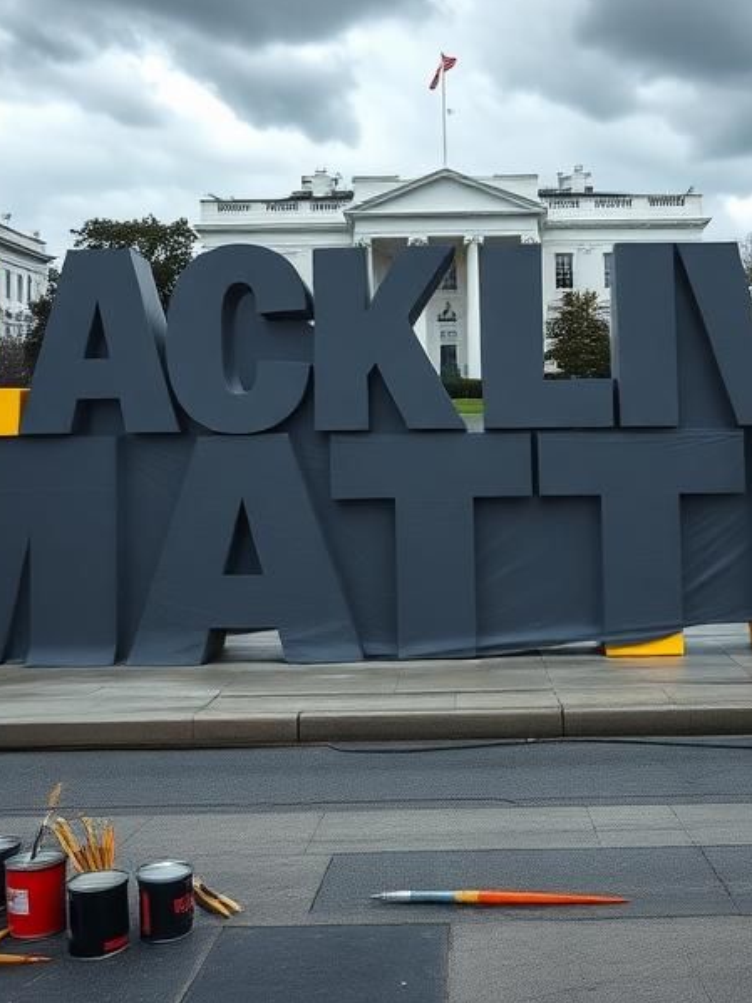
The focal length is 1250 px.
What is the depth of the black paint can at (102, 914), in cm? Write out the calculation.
Endpoints: (97, 871), (97, 959)
Actual size: about 31.6 cm
Size in pixels = 959 - 871 = 88 px
Distance from the camera = focal length * actual size / size in pixels = 1250 * 31.6 / 88 = 448.9 cm
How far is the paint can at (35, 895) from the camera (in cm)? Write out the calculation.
Endpoints: (38, 852), (38, 940)
Actual size: about 32.8 cm
Size in pixels = 940 - 852 = 88 px
Distance from the camera = focal length * actual size / size in pixels = 1250 * 32.8 / 88 = 465.9 cm
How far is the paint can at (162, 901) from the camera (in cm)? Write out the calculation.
Endpoints: (166, 860), (166, 942)
Actual size: about 30.5 cm
Size in pixels = 942 - 860 = 82 px
Distance from the camera = focal length * actual size / size in pixels = 1250 * 30.5 / 82 = 464.9 cm
